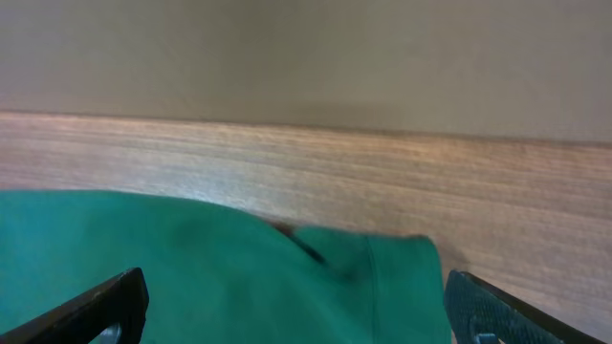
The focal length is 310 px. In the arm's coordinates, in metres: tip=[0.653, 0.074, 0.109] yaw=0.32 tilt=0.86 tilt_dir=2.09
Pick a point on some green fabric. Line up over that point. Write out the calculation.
Green fabric: at (245, 287)
Going straight down, the gripper lands at: (344, 294)
Gap right in the image ≈ -0.069 m
Gap up in the image ≈ 0.005 m
Image right, in the arm's axes = (cos(yaw), sin(yaw)) = (cos(0.32), sin(0.32)) = (0.949, 0.315)
Image up, in the arm's axes = (-sin(yaw), cos(yaw)) = (-0.315, 0.949)
Move = gap right × image right + gap up × image up = -0.069 × (0.949, 0.315) + 0.005 × (-0.315, 0.949) = (-0.067, -0.017) m
Target = tip + move = (0.653, 0.074) + (-0.067, -0.017) = (0.586, 0.057) m
Distance to move = √((-0.067)² + (-0.017)²) = 0.069 m
Lined up already (within 0.02 m)? 0.069 ≥ 0.02, so no
